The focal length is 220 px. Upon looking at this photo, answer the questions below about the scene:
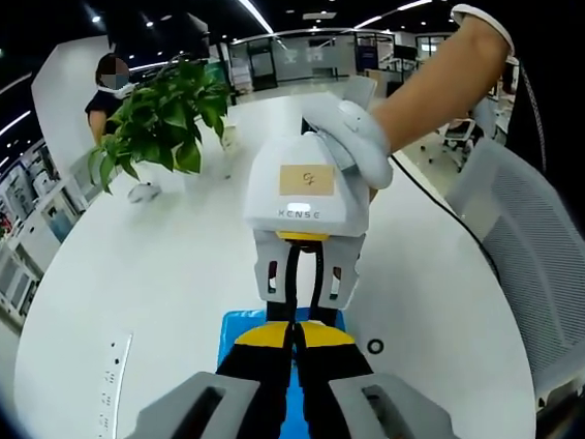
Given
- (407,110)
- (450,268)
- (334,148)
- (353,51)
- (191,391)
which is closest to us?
(191,391)

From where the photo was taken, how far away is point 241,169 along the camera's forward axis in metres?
0.57

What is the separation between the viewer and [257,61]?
5.13 m

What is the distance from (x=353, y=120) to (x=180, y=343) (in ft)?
1.01

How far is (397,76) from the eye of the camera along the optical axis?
11.969 feet

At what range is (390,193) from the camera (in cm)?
40.8

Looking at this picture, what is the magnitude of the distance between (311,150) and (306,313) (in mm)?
163

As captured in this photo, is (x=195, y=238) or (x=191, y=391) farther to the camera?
(x=195, y=238)

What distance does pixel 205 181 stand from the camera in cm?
55.1

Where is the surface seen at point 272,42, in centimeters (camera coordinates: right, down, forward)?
(-57.9, -507.1, 475.4)

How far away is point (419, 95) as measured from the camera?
16.4 centimetres

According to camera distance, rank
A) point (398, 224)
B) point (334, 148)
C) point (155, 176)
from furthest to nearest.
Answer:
point (155, 176) → point (398, 224) → point (334, 148)

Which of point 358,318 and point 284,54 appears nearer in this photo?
point 358,318

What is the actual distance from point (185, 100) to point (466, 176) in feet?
1.93

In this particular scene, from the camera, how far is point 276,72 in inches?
212.32

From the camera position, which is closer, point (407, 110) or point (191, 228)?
point (407, 110)

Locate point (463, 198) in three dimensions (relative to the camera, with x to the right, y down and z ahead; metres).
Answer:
(0.342, -0.044, 0.337)

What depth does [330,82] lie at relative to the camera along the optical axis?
5468 mm

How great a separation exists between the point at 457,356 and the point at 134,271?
0.53 metres

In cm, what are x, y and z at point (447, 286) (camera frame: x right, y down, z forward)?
(21.5, 9.2, 23.8)

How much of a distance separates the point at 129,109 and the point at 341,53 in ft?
21.60

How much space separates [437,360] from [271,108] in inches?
51.15

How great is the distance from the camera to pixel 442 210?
13.70 inches
